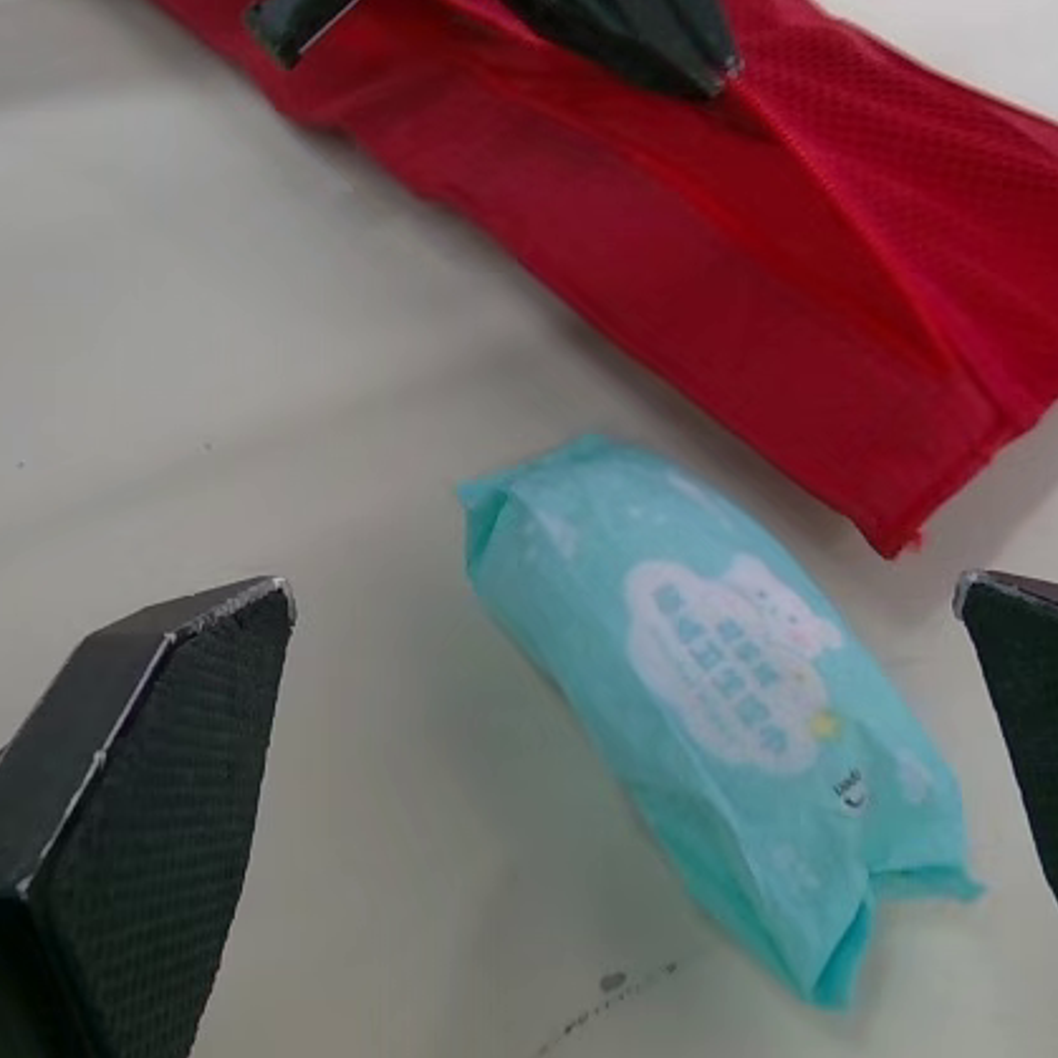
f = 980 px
How wide do my fingers need to spread to hold the wipes seen at (723, 680)?
4.4 cm
Sanity check: how long is the wipes seen at (723, 680) really?
9.2 cm
